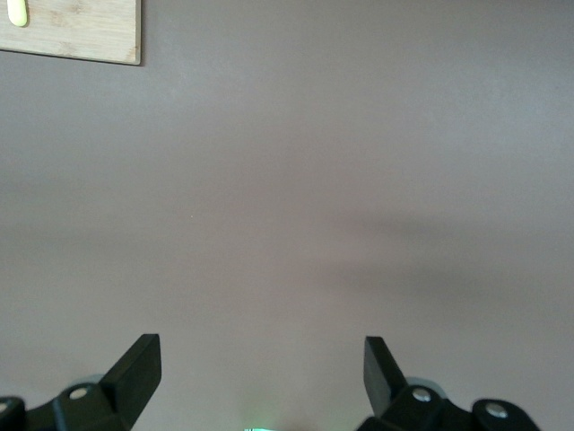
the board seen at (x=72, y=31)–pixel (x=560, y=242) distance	81.9 centimeters
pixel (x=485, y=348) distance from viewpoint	61.5 centimeters
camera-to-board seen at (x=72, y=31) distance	49.0 centimeters
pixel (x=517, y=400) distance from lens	64.0 centimeters
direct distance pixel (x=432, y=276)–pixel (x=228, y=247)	34.6 centimeters
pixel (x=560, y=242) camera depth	56.6 centimeters
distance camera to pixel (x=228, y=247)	57.5 centimeters
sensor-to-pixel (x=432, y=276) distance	58.2 centimeters
